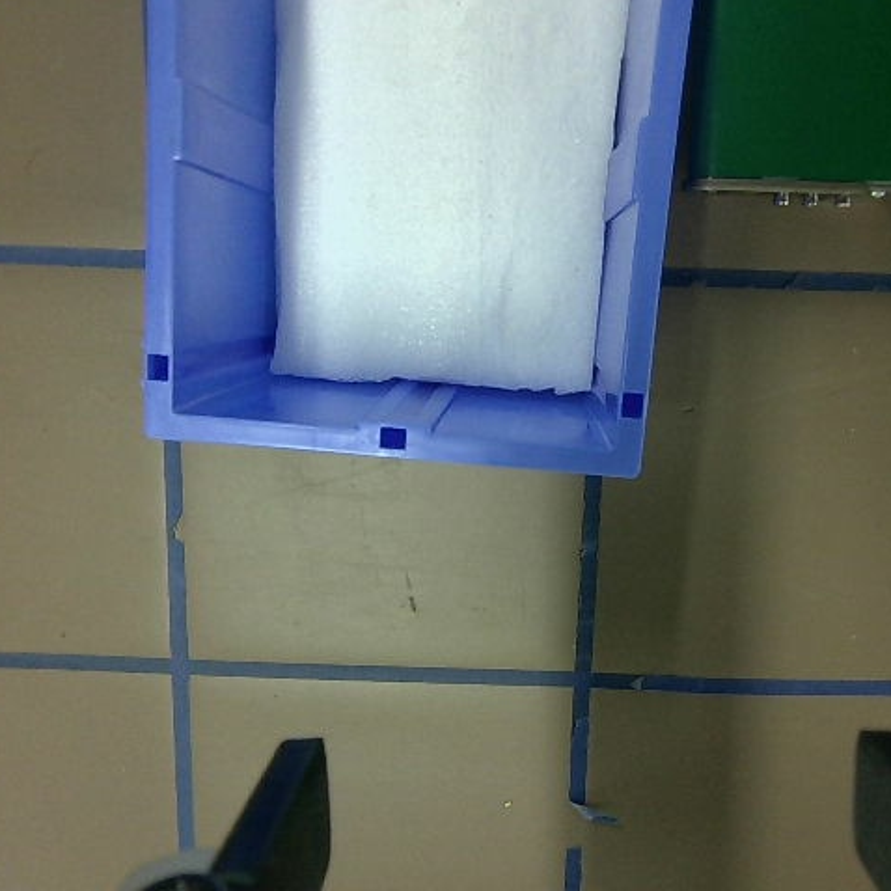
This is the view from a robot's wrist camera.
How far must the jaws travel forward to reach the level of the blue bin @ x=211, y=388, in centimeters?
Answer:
The blue bin @ x=211, y=388: 23.0 centimeters.
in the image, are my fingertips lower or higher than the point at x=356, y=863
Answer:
The fingertips are higher in the image.
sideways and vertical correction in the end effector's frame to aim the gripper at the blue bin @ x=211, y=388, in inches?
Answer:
It's 5.9 inches to the left and 2.3 inches up.
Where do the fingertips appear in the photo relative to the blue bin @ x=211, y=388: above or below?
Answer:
The fingertips appear below the blue bin @ x=211, y=388 in the photo.
